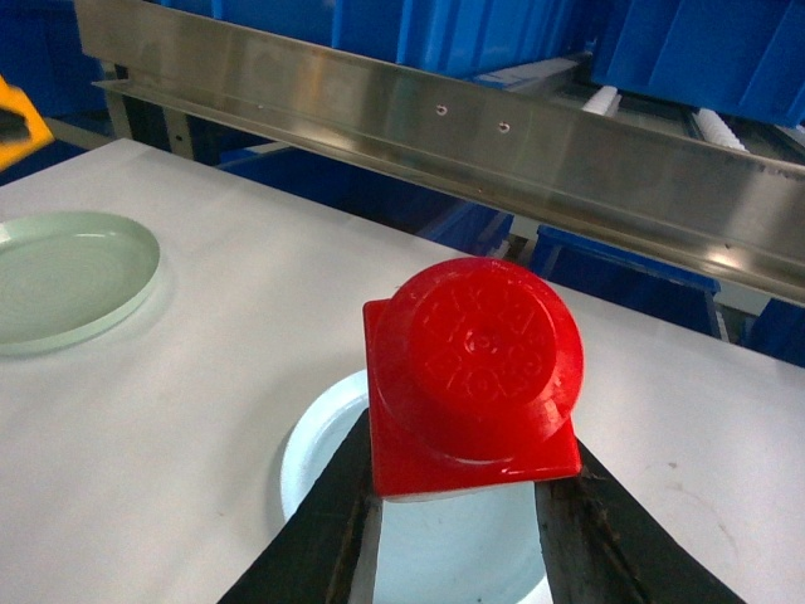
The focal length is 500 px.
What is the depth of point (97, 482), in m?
0.32
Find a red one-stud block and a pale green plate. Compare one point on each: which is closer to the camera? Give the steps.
Red one-stud block: at (476, 359), depth ~ 6.7 cm
Pale green plate: at (77, 269), depth ~ 45.1 cm
Depths: 6.7 < 45.1
Closer: red one-stud block
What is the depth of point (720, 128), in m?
0.61
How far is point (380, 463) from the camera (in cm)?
7.6
